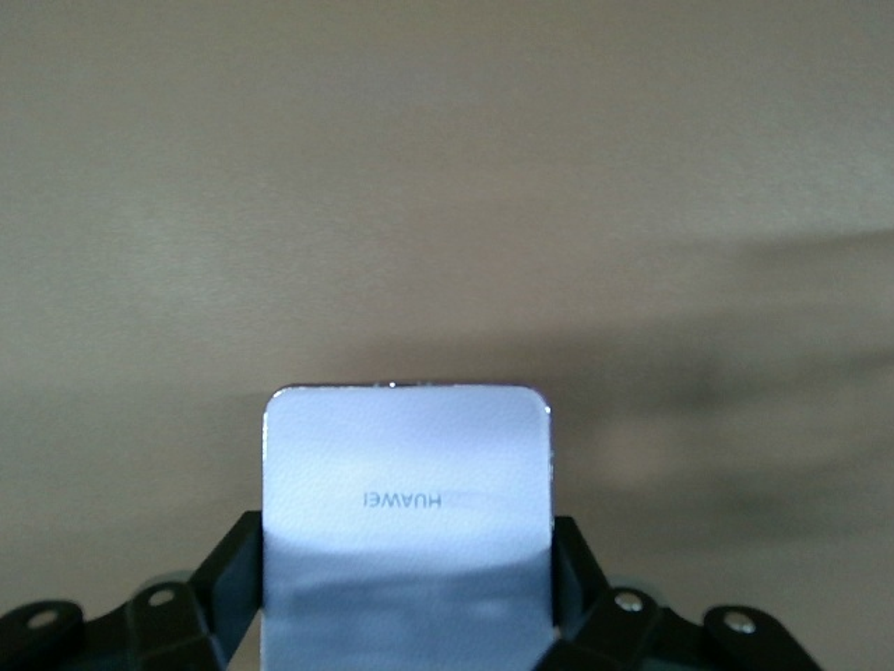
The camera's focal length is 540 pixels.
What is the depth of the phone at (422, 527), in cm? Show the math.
Real size ≈ 7.2 cm
Opposite edges: (263, 527), (551, 527)
Apparent size = 551 - 263 = 288 px
Depth = focal length * real size / apparent size = 540 * 7.2 / 288 = 13.5 cm
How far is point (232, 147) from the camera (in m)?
0.175
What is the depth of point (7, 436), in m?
0.178
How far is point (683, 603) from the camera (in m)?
0.184
